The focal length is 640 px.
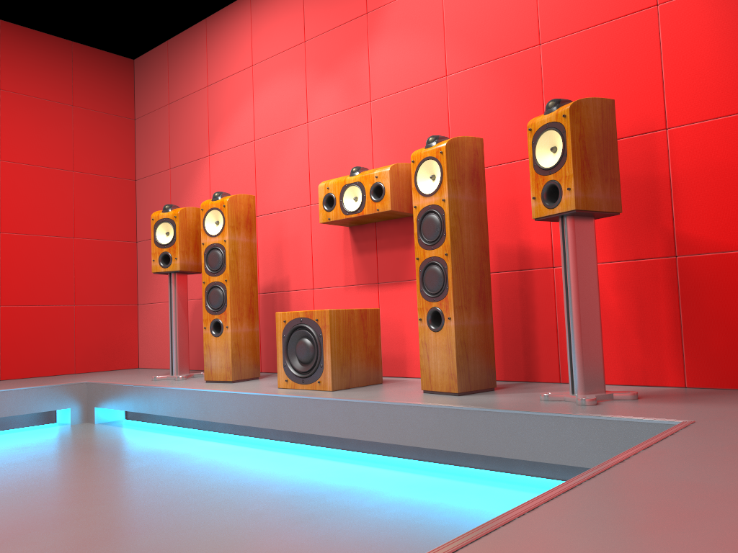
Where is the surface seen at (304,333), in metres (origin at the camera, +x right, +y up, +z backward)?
(-0.29, -0.26, -2.92)

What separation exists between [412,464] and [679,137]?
1.62m

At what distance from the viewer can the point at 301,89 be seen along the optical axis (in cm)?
387

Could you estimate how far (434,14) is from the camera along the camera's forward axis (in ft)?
10.6

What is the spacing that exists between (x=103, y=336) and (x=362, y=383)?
2.74m

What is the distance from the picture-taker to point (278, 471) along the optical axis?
2.40 metres

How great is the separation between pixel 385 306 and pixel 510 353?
0.76 meters

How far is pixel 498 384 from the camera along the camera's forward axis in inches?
110

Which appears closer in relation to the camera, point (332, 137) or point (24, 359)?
point (332, 137)

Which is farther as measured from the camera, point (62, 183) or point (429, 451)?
point (62, 183)

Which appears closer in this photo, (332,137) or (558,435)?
(558,435)

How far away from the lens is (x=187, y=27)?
4725 mm

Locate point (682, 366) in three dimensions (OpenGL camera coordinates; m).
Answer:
(1.19, -0.34, -2.43)

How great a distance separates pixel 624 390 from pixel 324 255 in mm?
1862

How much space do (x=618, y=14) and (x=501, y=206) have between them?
919mm

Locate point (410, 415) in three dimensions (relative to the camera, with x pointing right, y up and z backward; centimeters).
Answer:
(15, -50, -229)

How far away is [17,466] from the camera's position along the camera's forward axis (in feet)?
8.85

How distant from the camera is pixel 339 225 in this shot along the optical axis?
350 cm

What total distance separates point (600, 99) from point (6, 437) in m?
3.38

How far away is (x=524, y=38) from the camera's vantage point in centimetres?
290

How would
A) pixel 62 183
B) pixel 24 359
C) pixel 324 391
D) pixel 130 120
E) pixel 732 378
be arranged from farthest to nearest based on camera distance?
pixel 130 120 → pixel 62 183 → pixel 24 359 → pixel 324 391 → pixel 732 378

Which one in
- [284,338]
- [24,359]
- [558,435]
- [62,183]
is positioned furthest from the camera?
[62,183]

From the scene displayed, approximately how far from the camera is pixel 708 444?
55.6 inches
